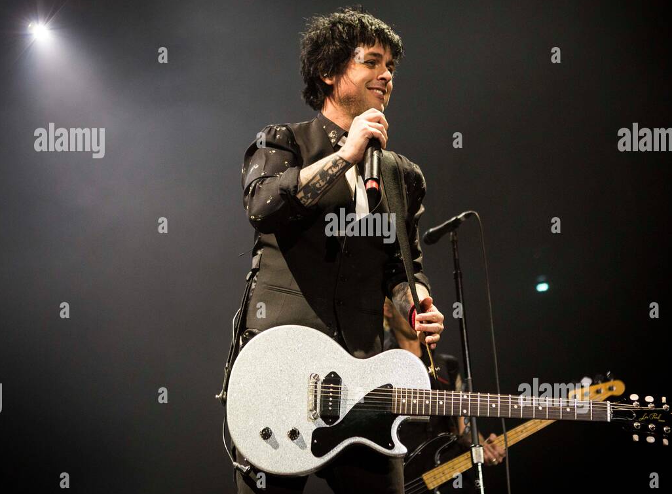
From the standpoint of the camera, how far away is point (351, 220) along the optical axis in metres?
2.27

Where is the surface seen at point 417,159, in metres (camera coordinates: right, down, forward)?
(0.55, -0.59, 4.22)

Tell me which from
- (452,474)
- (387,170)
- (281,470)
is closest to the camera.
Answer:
(281,470)

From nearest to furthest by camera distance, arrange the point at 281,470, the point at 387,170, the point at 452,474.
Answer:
1. the point at 281,470
2. the point at 387,170
3. the point at 452,474

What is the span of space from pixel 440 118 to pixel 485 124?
1.01 feet

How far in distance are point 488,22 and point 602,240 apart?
1.61 meters

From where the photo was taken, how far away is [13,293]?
421cm

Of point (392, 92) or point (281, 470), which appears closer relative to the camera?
point (281, 470)

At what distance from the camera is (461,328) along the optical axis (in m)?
2.98

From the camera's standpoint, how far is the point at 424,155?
4.23 metres

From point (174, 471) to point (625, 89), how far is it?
150 inches

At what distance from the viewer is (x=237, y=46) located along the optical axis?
4.25 meters

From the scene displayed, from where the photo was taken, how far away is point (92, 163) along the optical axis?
4.25 m

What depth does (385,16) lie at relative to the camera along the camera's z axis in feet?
13.6

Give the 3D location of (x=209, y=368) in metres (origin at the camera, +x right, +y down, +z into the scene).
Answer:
(-0.84, 0.81, 4.24)

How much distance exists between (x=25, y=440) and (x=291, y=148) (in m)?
2.96

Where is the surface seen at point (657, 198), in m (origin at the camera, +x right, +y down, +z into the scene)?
(2.06, -0.31, 3.95)

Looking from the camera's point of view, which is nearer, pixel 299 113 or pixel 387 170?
pixel 387 170

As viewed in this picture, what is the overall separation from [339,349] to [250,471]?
0.48m

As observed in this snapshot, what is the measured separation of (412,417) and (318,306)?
0.49 meters

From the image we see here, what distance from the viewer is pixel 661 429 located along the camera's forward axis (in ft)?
7.03

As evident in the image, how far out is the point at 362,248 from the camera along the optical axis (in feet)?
7.52
